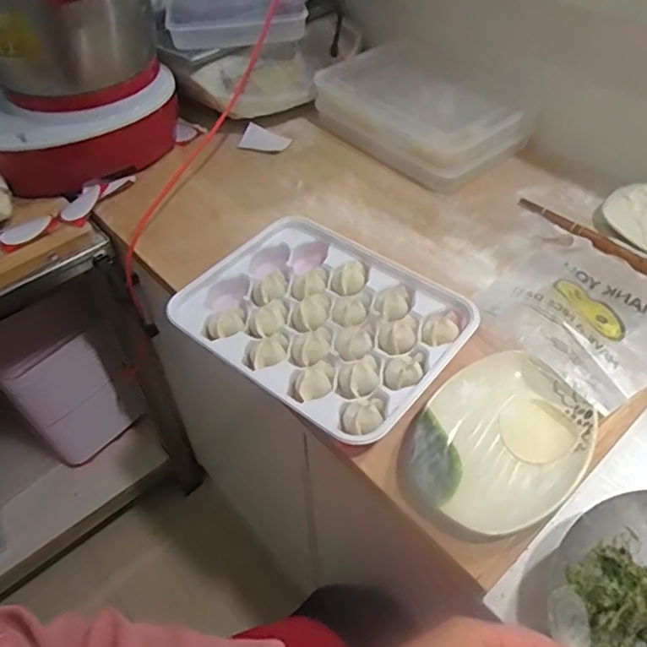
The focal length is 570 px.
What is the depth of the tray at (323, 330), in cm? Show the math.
Edge pixels: (218, 261), (416, 403)
Actual span ≈ 26.5 cm
Span in the image = sqrt((416 - 218)^2 + (403 - 261)^2) = 244 px
Distance from the camera = focal length * actual span / span in the image = 570 * 26.5 / 244 = 61.9 cm
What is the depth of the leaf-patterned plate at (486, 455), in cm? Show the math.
Edge pixels: (561, 377), (439, 515)
Actual span ≈ 16.8 cm
Span in the image = sqrt((561 - 439)^2 + (515 - 377)^2) = 184 px
Distance from the camera = focal length * actual span / span in the image = 570 * 16.8 / 184 = 52.0 cm
